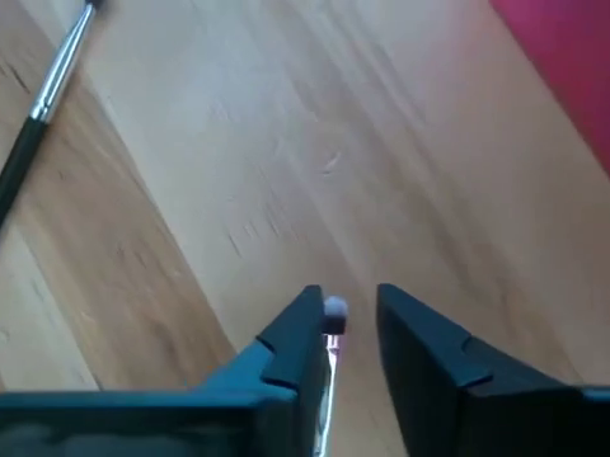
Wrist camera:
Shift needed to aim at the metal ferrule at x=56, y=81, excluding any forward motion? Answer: Left by 4 in and up by 2 in
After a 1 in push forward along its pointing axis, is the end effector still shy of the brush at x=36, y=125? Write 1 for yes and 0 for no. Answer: 1
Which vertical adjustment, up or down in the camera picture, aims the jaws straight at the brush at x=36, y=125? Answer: Up
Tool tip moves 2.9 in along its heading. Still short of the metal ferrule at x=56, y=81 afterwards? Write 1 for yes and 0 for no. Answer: 0
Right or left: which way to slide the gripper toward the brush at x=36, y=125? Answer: Left
